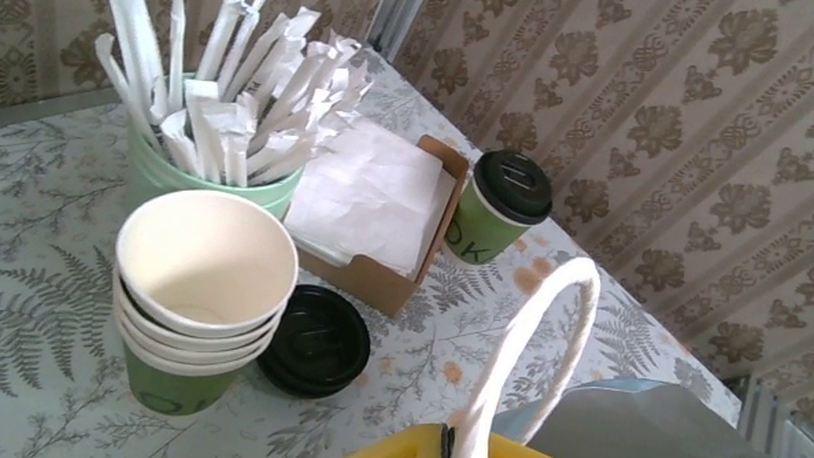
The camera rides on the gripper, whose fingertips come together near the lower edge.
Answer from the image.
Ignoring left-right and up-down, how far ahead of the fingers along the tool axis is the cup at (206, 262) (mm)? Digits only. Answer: 219
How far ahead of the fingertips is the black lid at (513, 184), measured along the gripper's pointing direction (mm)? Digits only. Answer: 422
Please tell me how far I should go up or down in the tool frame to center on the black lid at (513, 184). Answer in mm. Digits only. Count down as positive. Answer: +89
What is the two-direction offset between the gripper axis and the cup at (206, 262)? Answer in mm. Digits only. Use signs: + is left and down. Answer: (+143, +72)
